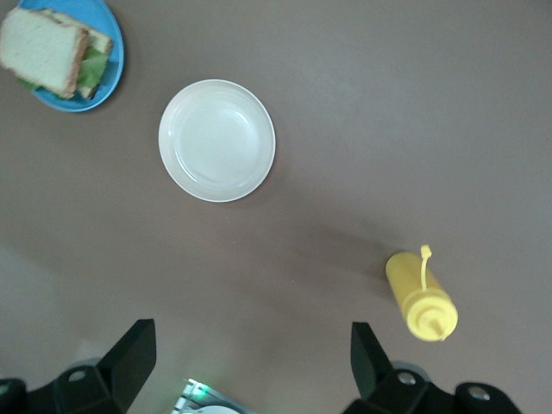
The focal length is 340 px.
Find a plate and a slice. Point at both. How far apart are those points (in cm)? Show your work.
Plate: pixel (217, 137), depth ≈ 56.5 cm
Slice: pixel (43, 49), depth ≈ 55.0 cm
Offset in the image plane ≈ 32.2 cm
Depth offset = 56.5 − 55.0 = 1.5 cm
Distance = √(offset in the image plane² + depth offset²) = √(32.2² + 1.5²) = 32.2 cm
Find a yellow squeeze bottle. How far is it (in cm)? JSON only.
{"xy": [429, 314], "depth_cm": 40.9}
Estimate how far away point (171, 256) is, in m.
0.634
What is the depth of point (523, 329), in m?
0.571
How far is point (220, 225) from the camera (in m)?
0.606
